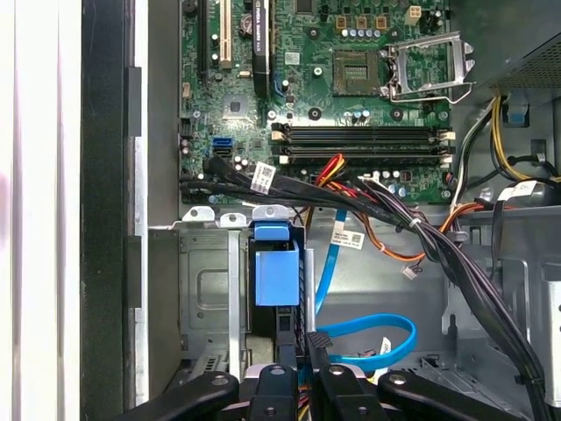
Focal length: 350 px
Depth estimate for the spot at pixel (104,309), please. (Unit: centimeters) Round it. 15 centimeters.
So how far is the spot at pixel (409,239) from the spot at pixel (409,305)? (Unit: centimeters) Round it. 6 centimeters.
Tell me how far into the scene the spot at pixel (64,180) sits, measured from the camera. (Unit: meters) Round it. 0.32 meters.
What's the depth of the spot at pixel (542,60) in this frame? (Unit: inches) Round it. 10 inches.
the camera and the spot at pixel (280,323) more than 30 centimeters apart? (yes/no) No.
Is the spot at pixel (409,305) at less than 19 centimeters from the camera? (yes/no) No.
